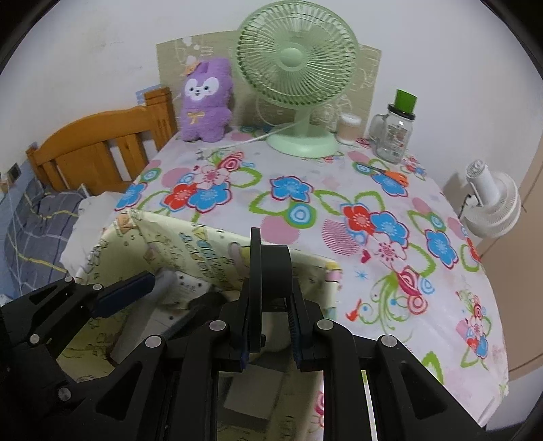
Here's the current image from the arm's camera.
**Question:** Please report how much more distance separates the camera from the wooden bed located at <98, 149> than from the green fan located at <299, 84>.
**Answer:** About 23.8 cm.

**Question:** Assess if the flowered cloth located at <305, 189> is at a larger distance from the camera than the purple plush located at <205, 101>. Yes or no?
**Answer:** No.

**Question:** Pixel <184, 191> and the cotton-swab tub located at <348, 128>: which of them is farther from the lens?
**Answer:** The cotton-swab tub located at <348, 128>.

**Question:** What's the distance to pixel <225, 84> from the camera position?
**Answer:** About 38.8 cm.

